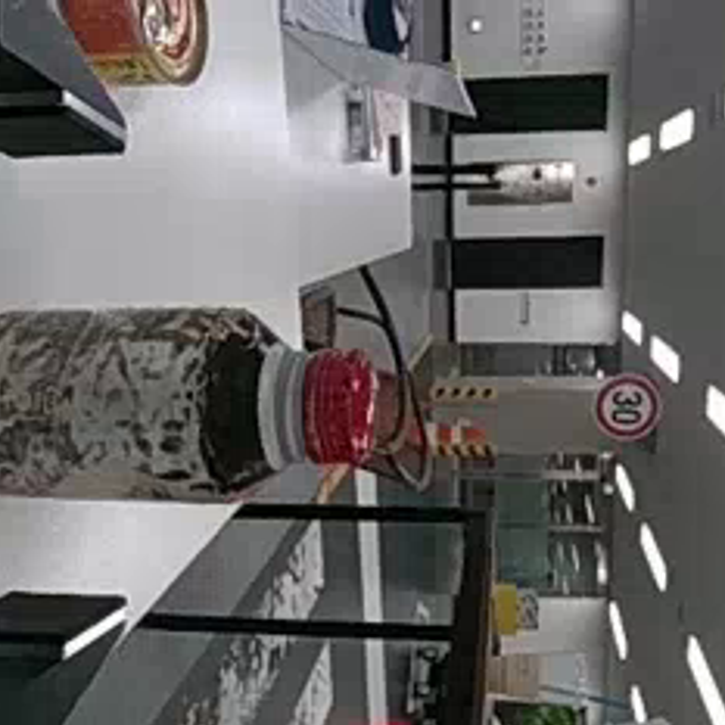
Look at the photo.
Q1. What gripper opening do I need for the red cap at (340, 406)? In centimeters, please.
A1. Roughly 2.3 centimeters

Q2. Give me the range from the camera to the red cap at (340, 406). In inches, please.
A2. Roughly 8.5 inches

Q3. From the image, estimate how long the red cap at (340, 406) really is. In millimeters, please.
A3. Roughly 37 millimeters

